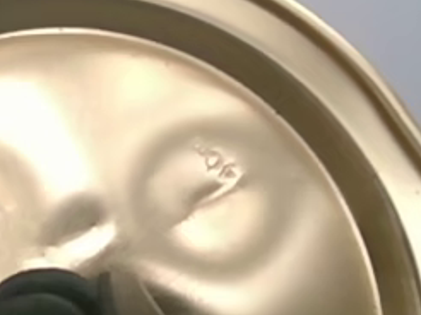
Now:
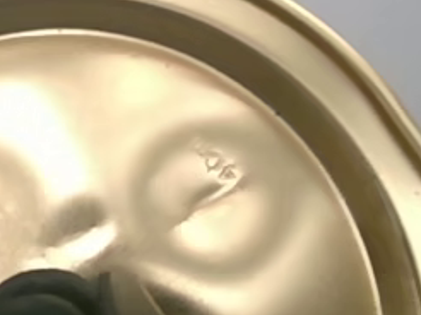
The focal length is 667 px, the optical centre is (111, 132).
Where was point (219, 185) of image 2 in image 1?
[219, 184]
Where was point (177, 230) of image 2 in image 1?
[176, 229]
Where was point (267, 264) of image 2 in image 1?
[270, 266]
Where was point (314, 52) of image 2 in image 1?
[317, 52]
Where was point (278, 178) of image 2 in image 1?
[277, 177]
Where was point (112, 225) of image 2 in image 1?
[111, 224]
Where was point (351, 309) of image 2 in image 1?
[355, 311]
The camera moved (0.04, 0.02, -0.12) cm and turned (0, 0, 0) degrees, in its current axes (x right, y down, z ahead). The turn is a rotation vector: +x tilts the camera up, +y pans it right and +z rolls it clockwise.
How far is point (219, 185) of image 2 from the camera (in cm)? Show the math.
Same point in image 1: (219, 184)
Lens distortion: small
Corrected for the turn = (219, 184) rotated by (0, 0, 0) degrees = (219, 184)
Shift in y = 184 − 185 = -1 px, too small to triangulate
Depth by eye ≈ 14.0 cm
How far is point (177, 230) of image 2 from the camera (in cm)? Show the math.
Same point in image 1: (176, 229)
Lens distortion: small
Corrected for the turn = (176, 229) rotated by (0, 0, 0) degrees = (176, 229)
Shift in x = 176 − 177 = -1 px, too small to triangulate
Depth by eye ≈ 13.9 cm
